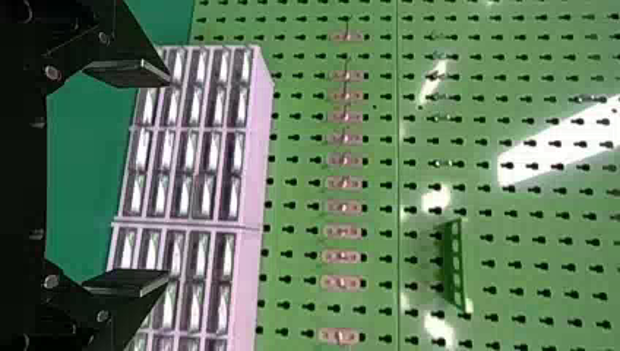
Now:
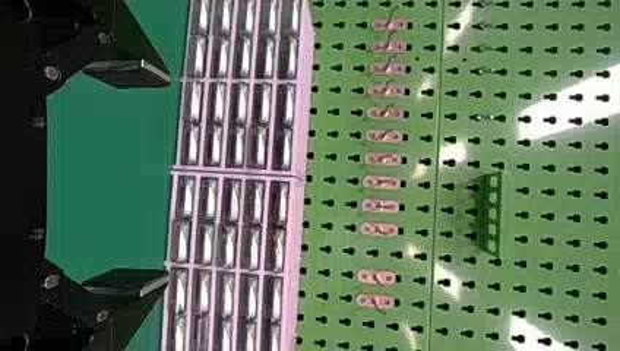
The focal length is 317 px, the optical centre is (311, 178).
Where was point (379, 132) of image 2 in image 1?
[338, 179]
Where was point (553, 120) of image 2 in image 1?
[510, 166]
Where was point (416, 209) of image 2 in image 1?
[378, 260]
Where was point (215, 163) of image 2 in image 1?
[159, 213]
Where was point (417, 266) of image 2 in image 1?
[382, 323]
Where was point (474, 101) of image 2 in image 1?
[431, 148]
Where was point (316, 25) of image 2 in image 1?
[275, 75]
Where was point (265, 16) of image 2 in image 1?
[216, 67]
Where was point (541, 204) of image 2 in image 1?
[507, 251]
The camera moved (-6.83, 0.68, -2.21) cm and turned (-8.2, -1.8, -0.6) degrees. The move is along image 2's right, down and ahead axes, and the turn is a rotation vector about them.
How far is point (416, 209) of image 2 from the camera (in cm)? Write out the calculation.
Same point in image 1: (378, 260)
Lens distortion: small
Corrected for the turn = (378, 260) rotated by (8.2, 1.8, 0.6) degrees = (386, 214)
Parallax in x = 386 - 416 = -30 px
Pixels from centre = 386 - 311 = 75 px
Depth = (focal length * move right - pixels from centre * move ahead) / parallax = (317 * (-6.83) - 75 * (-2.21)) / (-30) = (-2165.11 - (-165.75)) / (-30) = -1999.36 / (-30) = 66.6 cm
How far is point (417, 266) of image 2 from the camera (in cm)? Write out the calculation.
Same point in image 1: (382, 323)
Lens distortion: small
Corrected for the turn = (382, 323) rotated by (8.2, 1.8, 0.6) degrees = (387, 273)
Parallax in x = 387 - 417 = -30 px
Pixels from centre = 387 - 311 = 76 px
Depth = (focal length * move right - pixels from centre * move ahead) / parallax = (317 * (-6.83) - 76 * (-2.21)) / (-30) = (-2165.11 - (-167.96)) / (-30) = -1997.15 / (-30) = 66.6 cm
